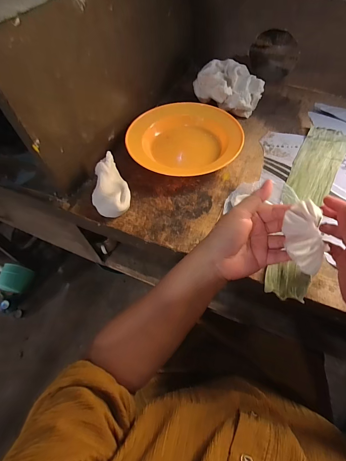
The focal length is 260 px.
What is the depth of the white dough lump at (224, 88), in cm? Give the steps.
Edge pixels: (198, 72), (261, 97)
Physical size ≈ 15.5 cm
Size in the image = √((261 - 198)² + (97 - 72)²) = 68 px
Depth = focal length · physical size / size in the image = 260 · 15.5 / 68 = 59.3 cm
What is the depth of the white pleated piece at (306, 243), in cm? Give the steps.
Edge pixels: (303, 200), (311, 277)
Physical size ≈ 8.1 cm
Size in the image = √((311 - 303)² + (277 - 200)²) = 77 px
Depth = focal length · physical size / size in the image = 260 · 8.1 / 77 = 27.4 cm
